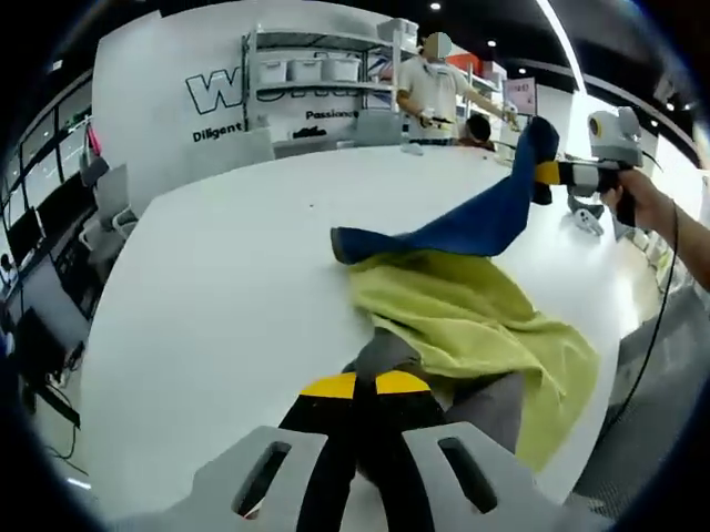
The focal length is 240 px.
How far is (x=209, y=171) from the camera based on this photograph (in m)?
0.85

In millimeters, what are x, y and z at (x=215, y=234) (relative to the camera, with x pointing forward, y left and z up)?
(379, 271, 58)

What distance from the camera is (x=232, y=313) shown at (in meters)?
0.23

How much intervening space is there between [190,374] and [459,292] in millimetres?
286

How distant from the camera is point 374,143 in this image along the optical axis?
2101 millimetres

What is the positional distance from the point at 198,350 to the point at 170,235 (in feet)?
1.14

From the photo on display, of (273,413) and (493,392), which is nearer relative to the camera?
(493,392)

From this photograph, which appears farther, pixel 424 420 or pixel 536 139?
pixel 536 139

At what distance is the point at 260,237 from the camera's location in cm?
36.4

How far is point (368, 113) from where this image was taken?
2042mm

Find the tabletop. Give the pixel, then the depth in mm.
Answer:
(222, 288), 265 mm

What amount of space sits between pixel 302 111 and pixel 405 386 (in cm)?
288.0

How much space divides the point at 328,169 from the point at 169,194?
637 mm

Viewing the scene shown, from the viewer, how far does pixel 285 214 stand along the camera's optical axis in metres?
0.43

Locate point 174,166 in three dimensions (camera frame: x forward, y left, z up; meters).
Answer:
(1.660, 1.869, 0.994)

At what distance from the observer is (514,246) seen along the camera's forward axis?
1.172 ft

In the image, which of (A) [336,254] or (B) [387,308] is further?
(A) [336,254]

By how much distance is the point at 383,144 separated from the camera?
213.9cm
